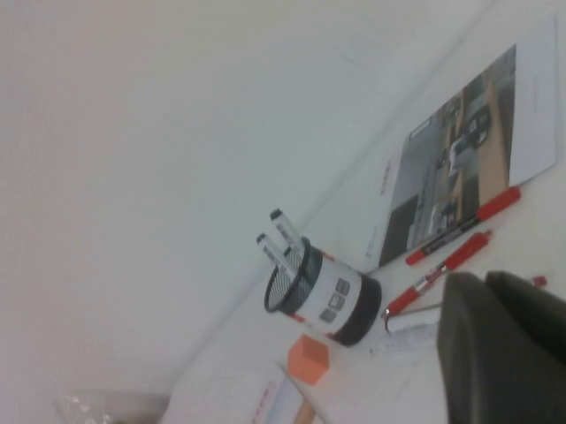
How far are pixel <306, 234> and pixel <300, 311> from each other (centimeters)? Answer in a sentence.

The distance separating pixel <306, 234> and pixel <300, 311> is roughly 39.5 cm.

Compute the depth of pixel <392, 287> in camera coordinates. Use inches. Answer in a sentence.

In this image, the depth of pixel <392, 287> is roughly 23.0 in.

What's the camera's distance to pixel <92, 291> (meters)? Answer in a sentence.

The depth of pixel <92, 291> is 1.153 m.

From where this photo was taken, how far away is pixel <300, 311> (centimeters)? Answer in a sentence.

The depth of pixel <300, 311> is 57.2 cm.

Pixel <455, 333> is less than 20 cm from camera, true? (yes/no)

Yes

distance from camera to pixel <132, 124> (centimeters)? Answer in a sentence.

The estimated depth of pixel <132, 124> from the camera is 90.6 cm.

